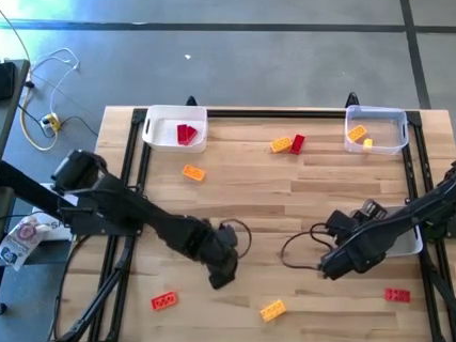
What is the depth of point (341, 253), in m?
0.709
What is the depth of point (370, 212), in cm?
80.6
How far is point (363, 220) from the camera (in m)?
0.827
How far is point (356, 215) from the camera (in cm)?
83.9
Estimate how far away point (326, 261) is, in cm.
71.3
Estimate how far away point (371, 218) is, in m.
0.813
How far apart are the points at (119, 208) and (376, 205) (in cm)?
65.4
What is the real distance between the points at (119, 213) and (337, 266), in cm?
57.2
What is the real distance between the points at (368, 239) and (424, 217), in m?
0.109
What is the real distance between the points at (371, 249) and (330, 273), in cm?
11.4
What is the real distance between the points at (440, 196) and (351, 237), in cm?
18.0
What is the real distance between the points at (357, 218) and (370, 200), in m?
0.054
